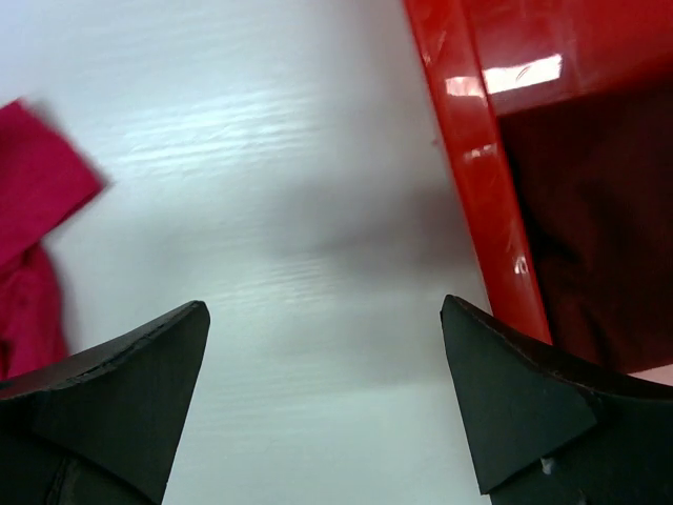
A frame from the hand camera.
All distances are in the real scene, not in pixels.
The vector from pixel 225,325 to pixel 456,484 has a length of 0.157 m.
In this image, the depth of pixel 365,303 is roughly 0.205 m.
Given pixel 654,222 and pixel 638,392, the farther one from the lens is pixel 654,222.
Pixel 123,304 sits 0.214 m from the camera.
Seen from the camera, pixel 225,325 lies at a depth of 0.214 m.
